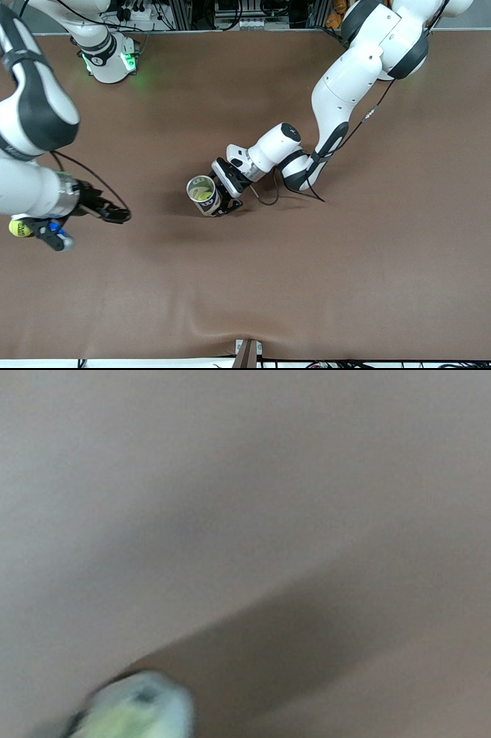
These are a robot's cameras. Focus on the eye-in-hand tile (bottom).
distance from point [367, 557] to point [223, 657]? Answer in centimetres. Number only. 13
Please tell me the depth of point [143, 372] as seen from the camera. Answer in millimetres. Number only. 402
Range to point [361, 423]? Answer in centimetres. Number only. 39
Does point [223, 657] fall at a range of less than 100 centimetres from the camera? yes
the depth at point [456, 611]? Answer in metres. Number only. 0.43
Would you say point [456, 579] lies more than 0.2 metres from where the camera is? yes
